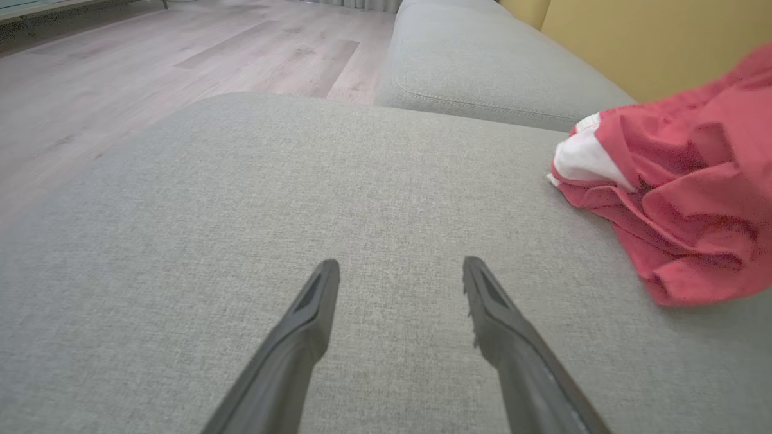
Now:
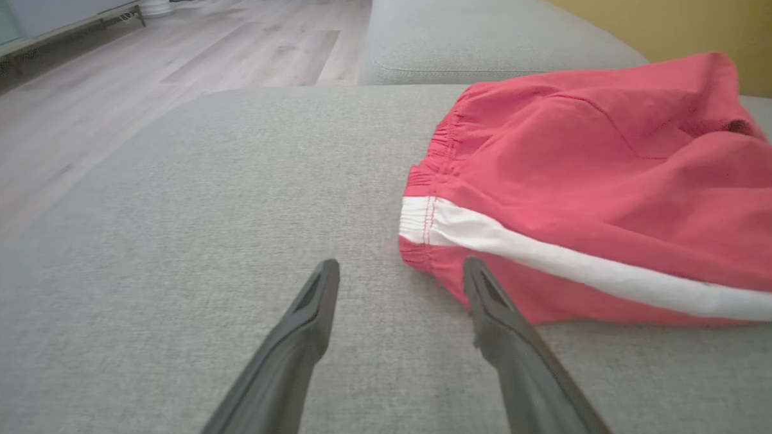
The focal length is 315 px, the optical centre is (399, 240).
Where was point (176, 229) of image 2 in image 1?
[196, 230]
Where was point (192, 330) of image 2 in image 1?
[207, 336]
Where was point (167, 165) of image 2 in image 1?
[189, 162]
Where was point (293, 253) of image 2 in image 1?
[312, 271]
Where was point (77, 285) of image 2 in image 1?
[90, 274]
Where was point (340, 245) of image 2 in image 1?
[358, 268]
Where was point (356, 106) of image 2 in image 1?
[379, 128]
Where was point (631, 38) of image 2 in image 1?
[638, 94]
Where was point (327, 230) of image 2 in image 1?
[346, 252]
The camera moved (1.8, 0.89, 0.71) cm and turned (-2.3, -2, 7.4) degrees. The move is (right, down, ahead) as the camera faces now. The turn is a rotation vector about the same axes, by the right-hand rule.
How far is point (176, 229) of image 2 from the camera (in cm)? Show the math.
Match in image 1: (196, 230)
Lens distortion: small
Corrected for the turn = (196, 230) rotated by (2.3, 2, -7.4) degrees = (211, 243)
Parallax in x = 211 - 176 = 35 px
Pixels from centre = 211 - 399 = -188 px
Depth = (focal length × move right - pixels from centre × move ahead) / parallax = (315 × 1.8 - (-188) × 0.71) / 35 = (567 - (-133.48)) / 35 = 700.48 / 35 = 20.0 cm
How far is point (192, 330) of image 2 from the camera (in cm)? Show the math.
Match in image 1: (207, 336)
Lens distortion: small
Corrected for the turn = (207, 336) rotated by (2.3, 2, -7.4) degrees = (237, 343)
Parallax in x = 237 - 192 = 45 px
Pixels from centre = 237 - 399 = -162 px
Depth = (focal length × move right - pixels from centre × move ahead) / parallax = (315 × 1.8 - (-162) × 0.71) / 45 = (567 - (-115.02)) / 45 = 682.02 / 45 = 15.2 cm
